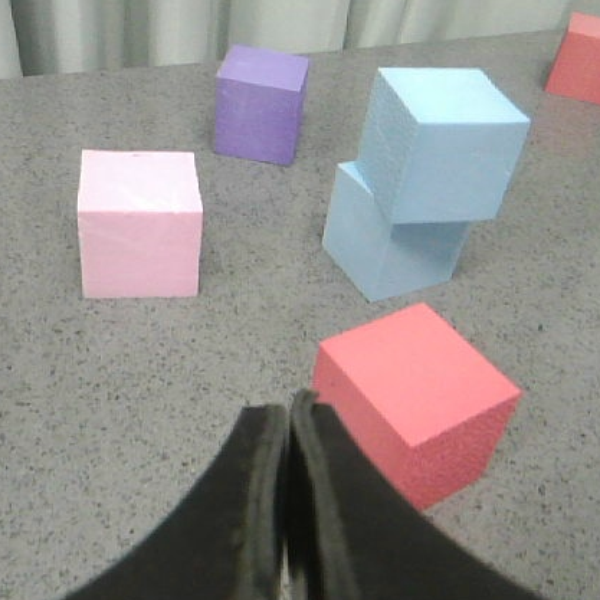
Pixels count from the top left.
(1) how wide would u say the blue block at <443, 135> is
Tell me briefly.
Solution: The blue block at <443, 135>: about 0.086 m.
(2) Pick the nearer of the blue block at <443, 135> and the purple cube at <261, 85>. Answer in a sentence.
Solution: That's the blue block.
(3) open gripper how much for the purple cube at <261, 85>? Answer in a sentence.
Solution: I'd estimate 0.061 m.
